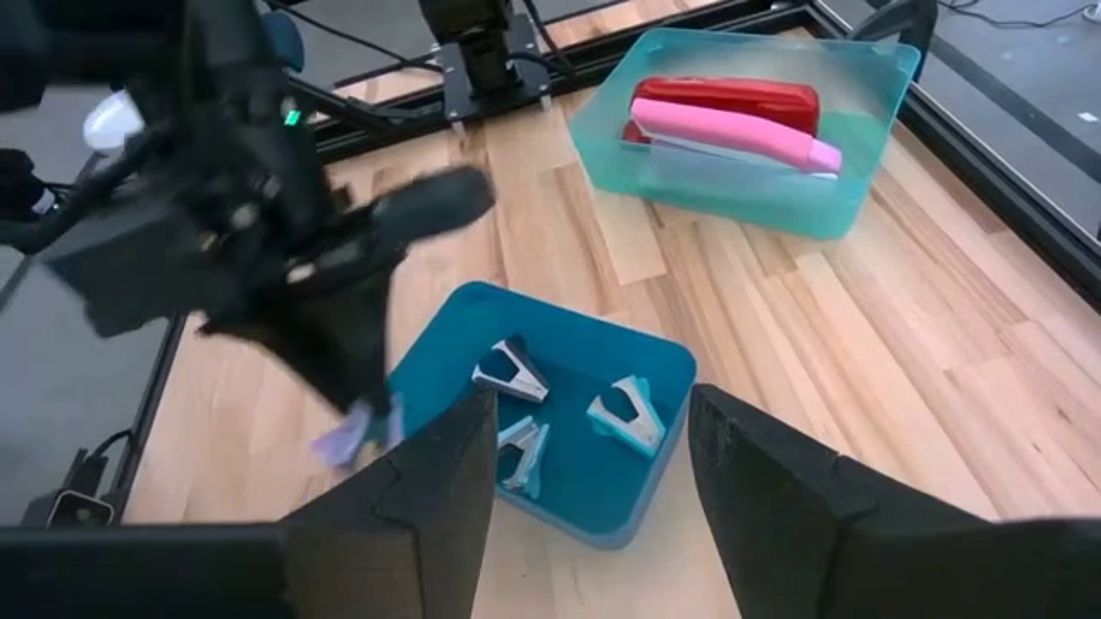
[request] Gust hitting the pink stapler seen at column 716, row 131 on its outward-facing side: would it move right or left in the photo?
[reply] left
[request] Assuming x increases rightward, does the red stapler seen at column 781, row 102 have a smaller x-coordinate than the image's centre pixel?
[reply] no
